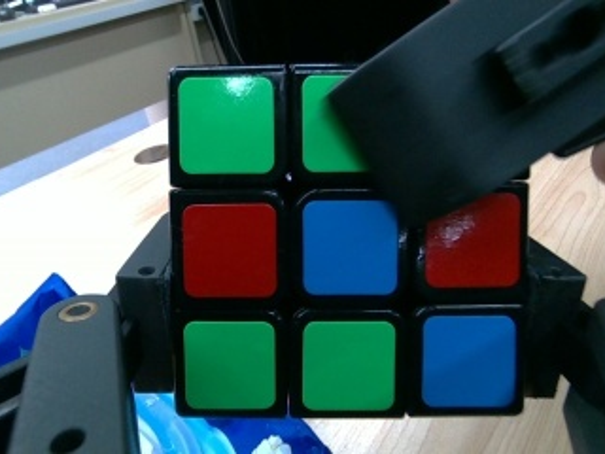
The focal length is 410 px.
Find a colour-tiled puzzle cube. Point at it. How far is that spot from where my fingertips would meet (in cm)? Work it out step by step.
Where the fingertips would meet: pixel (321, 234), depth ≈ 11.2 cm
Colour-tiled puzzle cube: pixel (348, 313), depth ≈ 6.8 cm
Forward = object depth - fingertip depth = 6.8 - 11.2 = -4.4 cm
Right of the fingertips ≈ 0.1 cm
Down from the fingertips ≈ 1.2 cm
Straight-line distance = √(forward² + right² + down²) = √((-4.4)² + 0.1² + 1.2²) = 4.6 cm
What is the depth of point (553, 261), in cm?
7.2
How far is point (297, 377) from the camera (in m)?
0.07
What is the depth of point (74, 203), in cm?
39.5
